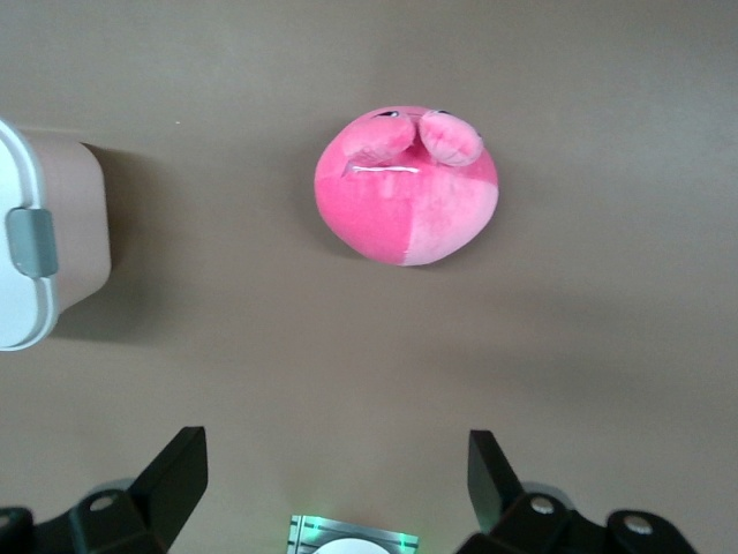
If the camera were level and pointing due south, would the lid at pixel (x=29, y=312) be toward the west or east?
east
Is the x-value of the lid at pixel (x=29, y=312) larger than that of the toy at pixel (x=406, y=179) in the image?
no
